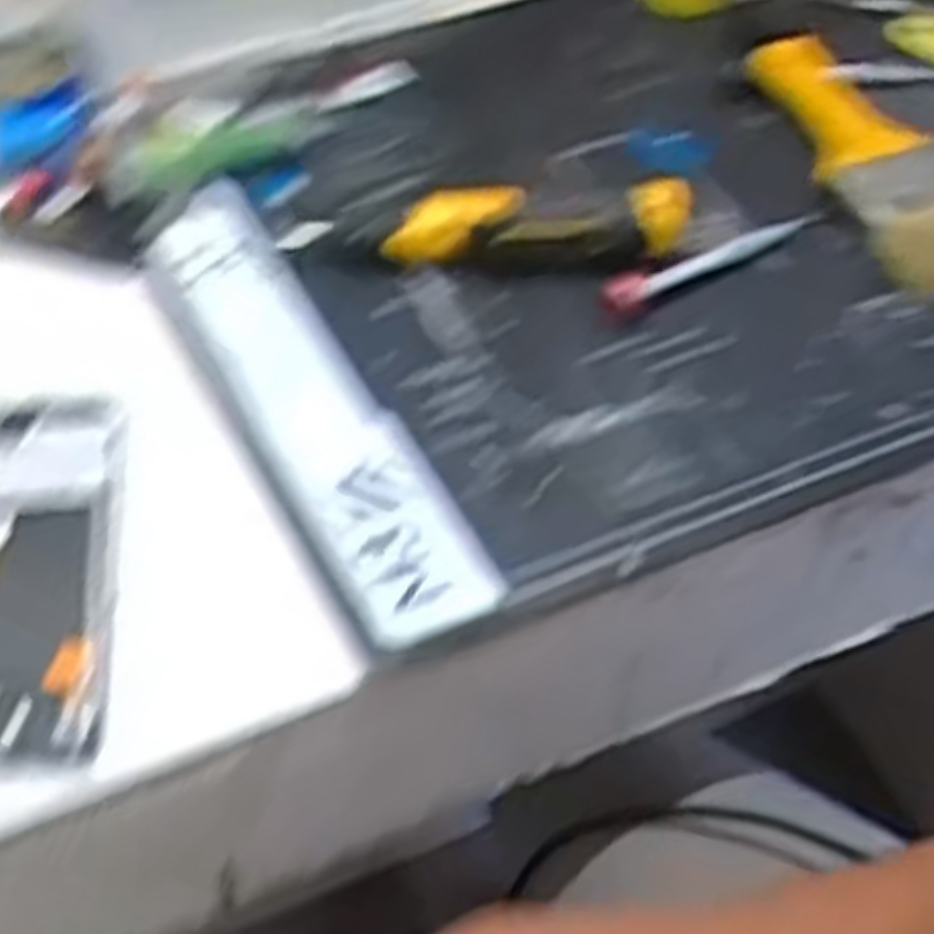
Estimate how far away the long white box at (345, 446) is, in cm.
53.7
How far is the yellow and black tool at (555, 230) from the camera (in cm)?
57.6
